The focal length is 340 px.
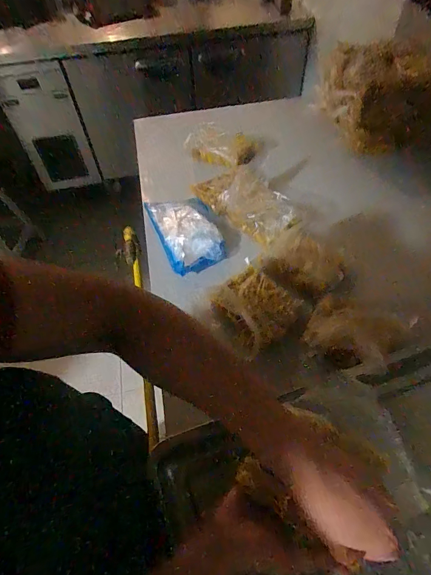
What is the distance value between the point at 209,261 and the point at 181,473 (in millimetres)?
422

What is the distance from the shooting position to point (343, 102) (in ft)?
3.00

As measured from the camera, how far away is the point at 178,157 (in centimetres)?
95.5

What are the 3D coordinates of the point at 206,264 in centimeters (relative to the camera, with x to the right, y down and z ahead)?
(-1.8, -5.1, 73.7)

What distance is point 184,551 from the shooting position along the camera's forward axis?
1.328ft

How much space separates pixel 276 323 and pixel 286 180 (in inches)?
18.00

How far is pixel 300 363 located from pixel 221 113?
88.5 cm

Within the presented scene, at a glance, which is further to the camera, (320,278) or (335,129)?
(335,129)

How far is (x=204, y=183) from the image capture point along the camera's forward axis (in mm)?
853

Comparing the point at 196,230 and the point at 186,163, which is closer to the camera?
the point at 196,230

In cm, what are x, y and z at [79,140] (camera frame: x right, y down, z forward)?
(-20.0, -21.8, 51.1)

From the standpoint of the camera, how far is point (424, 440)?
1.867 feet

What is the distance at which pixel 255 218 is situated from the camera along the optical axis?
0.71m

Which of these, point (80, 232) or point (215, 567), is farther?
point (80, 232)

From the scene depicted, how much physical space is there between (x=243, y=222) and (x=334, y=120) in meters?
0.45

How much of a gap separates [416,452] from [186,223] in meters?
0.62

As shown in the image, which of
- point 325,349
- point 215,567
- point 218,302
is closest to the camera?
point 215,567

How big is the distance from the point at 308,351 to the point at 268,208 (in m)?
0.30

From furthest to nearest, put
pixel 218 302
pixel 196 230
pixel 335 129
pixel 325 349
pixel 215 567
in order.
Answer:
pixel 335 129 > pixel 196 230 > pixel 218 302 > pixel 325 349 > pixel 215 567

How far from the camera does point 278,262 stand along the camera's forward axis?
664 mm

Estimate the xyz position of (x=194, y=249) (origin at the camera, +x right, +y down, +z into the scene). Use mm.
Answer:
(-44, -81, 720)

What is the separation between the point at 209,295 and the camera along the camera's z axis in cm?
64.5

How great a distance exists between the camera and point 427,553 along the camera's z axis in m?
0.42
